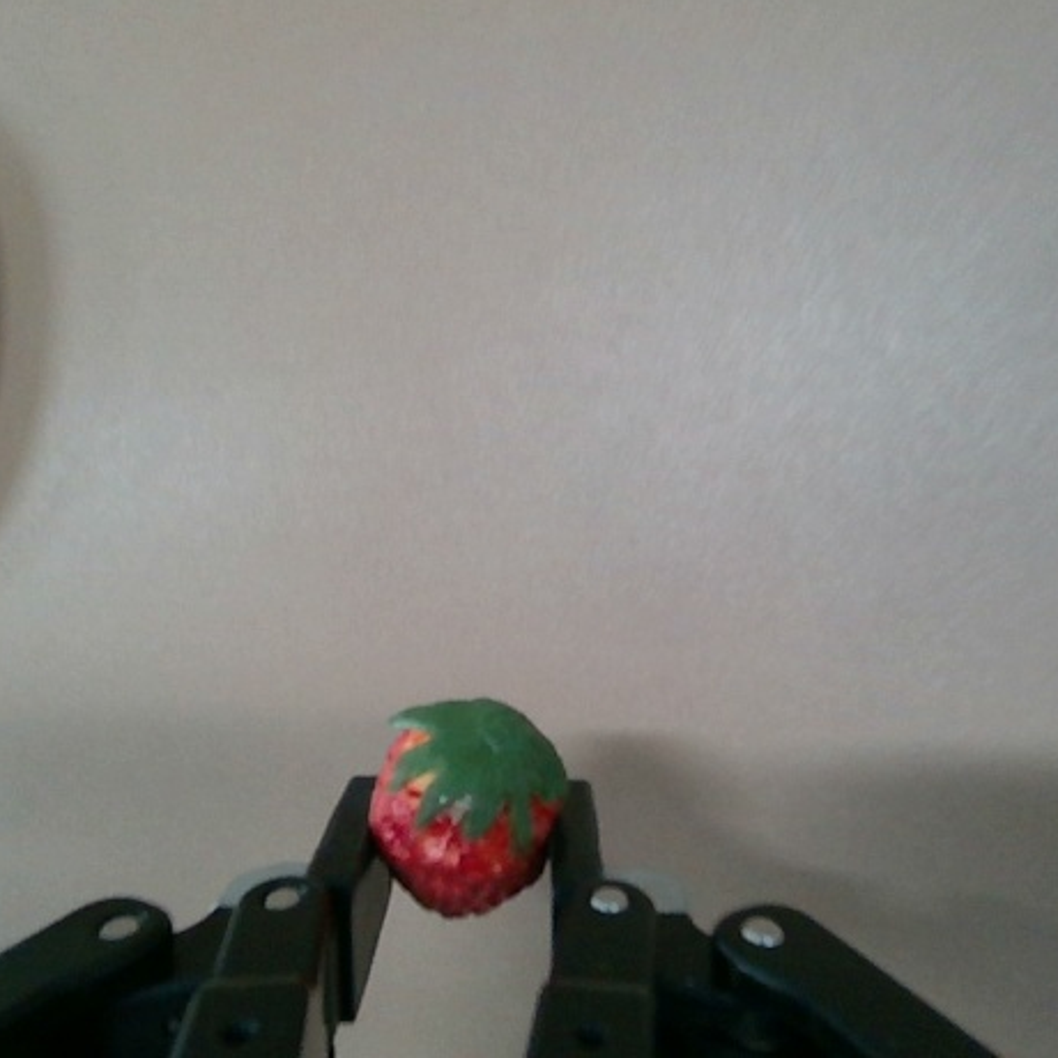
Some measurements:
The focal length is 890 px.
1. Quick check: width of the strawberry?
~3 centimeters
